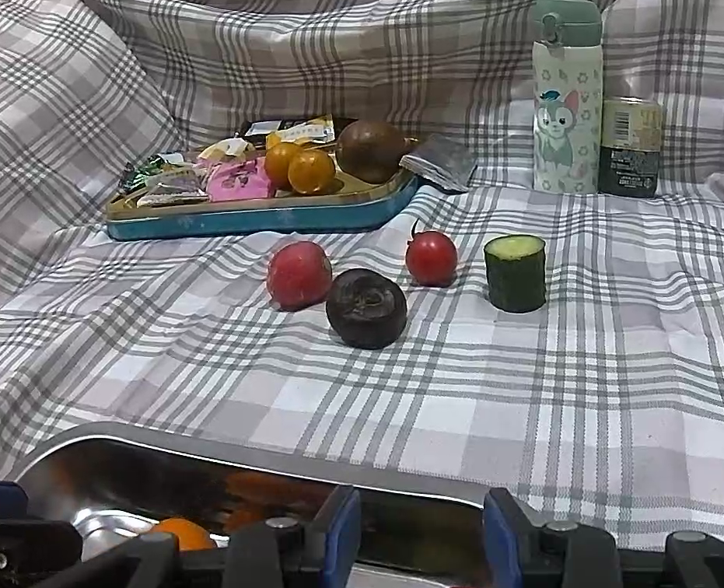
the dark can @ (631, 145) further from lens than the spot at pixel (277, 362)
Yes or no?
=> Yes
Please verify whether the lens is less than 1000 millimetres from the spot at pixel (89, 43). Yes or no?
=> Yes
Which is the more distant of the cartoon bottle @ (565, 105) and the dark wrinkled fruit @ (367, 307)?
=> cartoon bottle
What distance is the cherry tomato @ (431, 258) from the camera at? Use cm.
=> 37
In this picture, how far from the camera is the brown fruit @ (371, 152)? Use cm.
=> 50
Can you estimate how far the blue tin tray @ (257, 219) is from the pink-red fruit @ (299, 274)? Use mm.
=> 148
